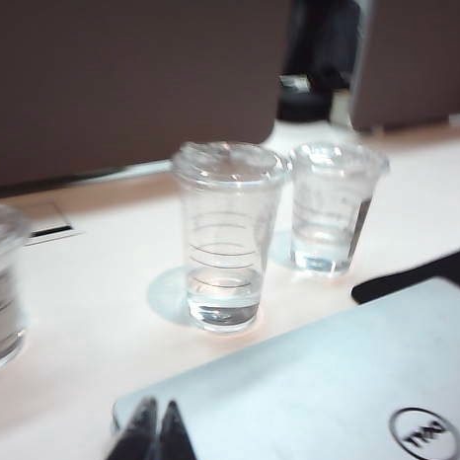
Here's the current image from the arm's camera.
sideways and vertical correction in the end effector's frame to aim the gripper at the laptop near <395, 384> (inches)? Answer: Right: 5.5 in, down: 6.4 in.
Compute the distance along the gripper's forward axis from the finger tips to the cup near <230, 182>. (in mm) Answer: Approximately 237 mm.
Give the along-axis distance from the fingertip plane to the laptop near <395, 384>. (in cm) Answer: Approximately 16.3 cm.
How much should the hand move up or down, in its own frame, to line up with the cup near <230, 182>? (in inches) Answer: Down: 1.6 in.
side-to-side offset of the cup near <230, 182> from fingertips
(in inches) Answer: Right: 1.0 in.
